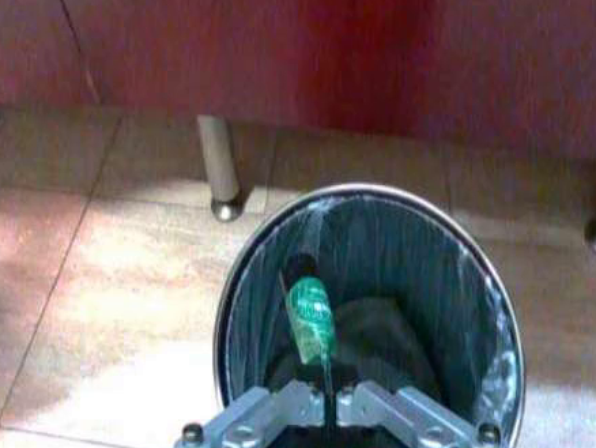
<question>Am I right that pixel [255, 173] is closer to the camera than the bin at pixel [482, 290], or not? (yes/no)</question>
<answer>no</answer>
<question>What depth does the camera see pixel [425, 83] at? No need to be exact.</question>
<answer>Somewhere near 51cm.</answer>
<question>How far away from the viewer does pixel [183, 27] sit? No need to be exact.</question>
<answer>That's 50cm.</answer>
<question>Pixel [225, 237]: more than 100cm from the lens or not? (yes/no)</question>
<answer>no</answer>
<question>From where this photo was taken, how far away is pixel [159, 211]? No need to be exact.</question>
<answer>Depth: 76cm.</answer>
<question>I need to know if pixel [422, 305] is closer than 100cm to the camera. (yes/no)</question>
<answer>yes</answer>
